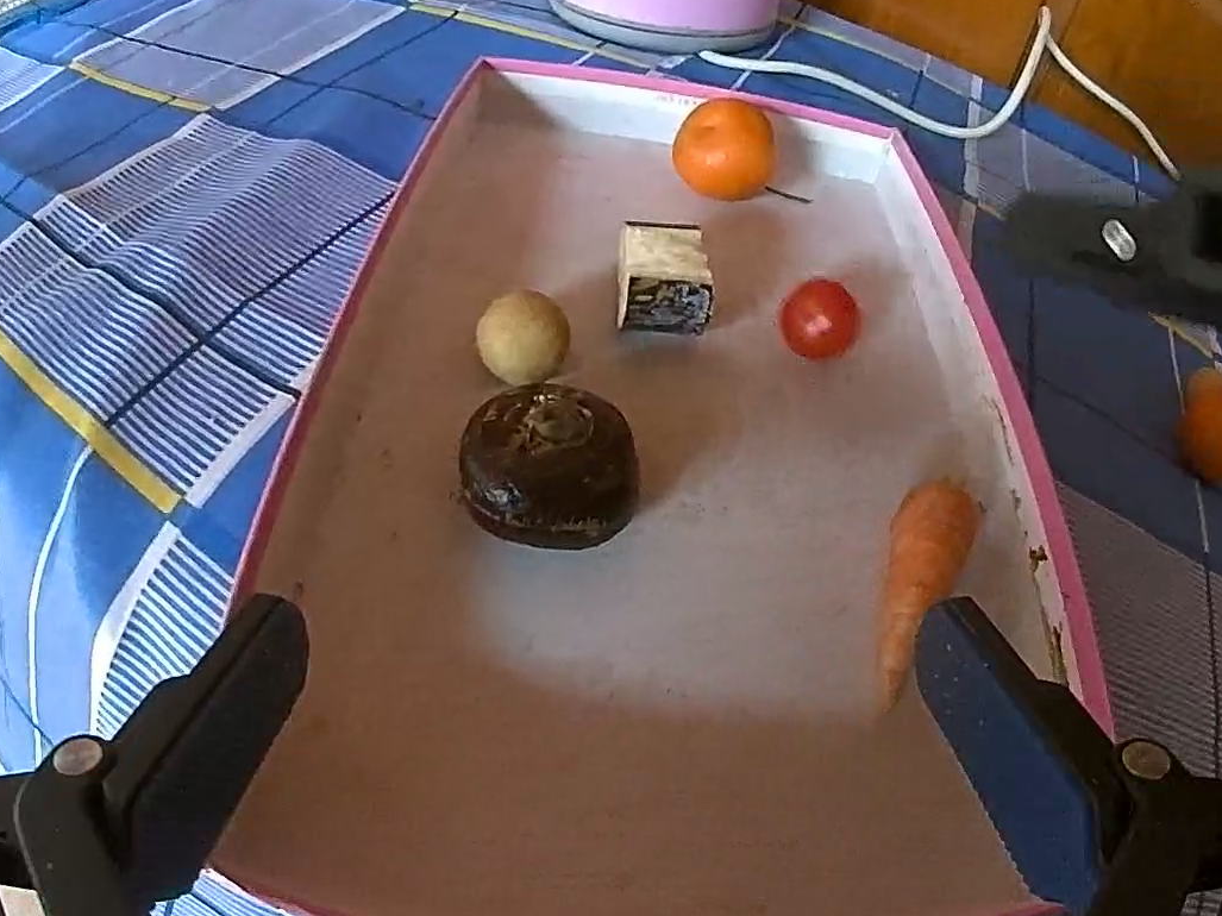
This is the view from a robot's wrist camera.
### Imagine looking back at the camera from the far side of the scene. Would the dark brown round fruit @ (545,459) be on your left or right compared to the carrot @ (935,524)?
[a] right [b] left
a

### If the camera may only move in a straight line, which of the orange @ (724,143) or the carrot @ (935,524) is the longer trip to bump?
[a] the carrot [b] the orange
b

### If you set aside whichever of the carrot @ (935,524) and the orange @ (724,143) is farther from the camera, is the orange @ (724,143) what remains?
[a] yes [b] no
b

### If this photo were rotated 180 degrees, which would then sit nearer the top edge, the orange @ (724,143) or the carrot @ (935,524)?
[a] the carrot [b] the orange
a

